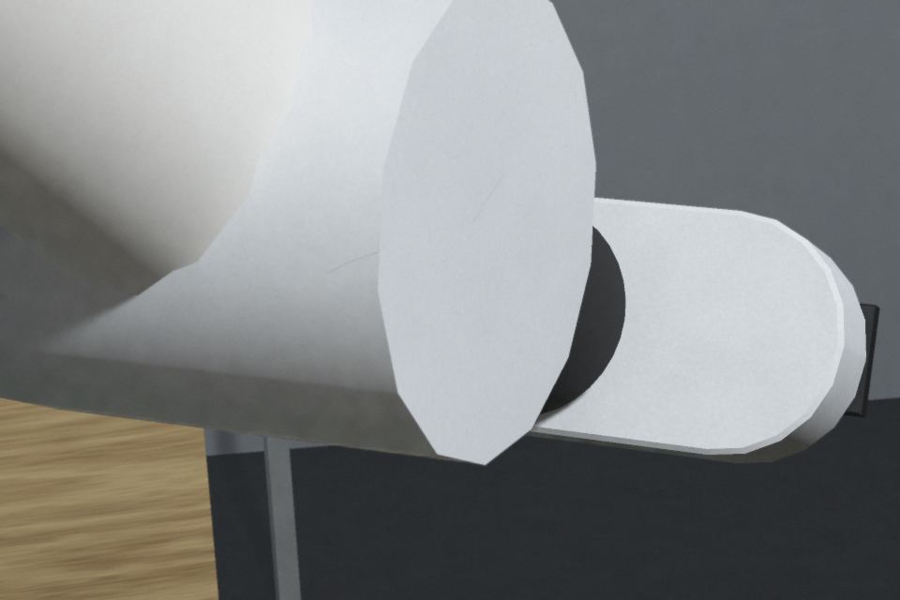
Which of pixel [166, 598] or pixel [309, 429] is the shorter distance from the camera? pixel [309, 429]
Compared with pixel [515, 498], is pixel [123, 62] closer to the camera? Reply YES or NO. YES
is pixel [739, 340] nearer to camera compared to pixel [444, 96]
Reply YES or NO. NO
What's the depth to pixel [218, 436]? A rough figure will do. 160 inches
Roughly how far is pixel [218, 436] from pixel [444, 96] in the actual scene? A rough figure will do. 149 inches
